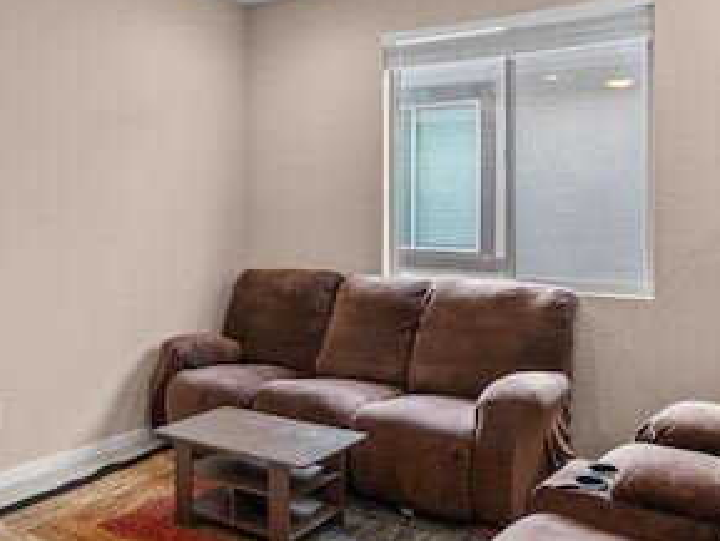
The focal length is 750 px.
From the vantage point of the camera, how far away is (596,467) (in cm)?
263

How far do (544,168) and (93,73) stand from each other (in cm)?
251

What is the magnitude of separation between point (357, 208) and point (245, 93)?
118 centimetres

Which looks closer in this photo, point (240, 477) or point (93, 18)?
point (240, 477)

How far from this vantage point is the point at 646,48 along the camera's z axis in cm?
376

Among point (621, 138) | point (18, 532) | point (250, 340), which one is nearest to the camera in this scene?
point (18, 532)

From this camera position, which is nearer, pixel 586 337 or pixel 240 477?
pixel 240 477

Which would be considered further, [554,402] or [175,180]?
[175,180]

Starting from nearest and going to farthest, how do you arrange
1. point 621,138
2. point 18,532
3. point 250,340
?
point 18,532 → point 621,138 → point 250,340

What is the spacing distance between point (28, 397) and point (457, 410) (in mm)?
2118

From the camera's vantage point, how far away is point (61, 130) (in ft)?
12.3

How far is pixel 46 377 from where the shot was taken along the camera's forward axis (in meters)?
3.78

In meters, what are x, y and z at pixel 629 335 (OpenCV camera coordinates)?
(1.30, 0.31, 3.82)

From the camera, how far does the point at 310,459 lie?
114 inches

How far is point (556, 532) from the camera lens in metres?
2.19

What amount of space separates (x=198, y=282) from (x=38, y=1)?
6.30 feet

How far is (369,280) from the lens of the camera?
4.35 m

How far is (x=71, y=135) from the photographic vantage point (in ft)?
12.5

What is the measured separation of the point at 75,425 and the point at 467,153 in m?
2.65

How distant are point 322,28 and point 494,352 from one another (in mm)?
2304

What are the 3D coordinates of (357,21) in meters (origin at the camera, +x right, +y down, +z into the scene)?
(-0.02, -1.54, 4.54)

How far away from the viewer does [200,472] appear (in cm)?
322

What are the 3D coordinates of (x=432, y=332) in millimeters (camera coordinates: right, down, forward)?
(366, 318, 3999)
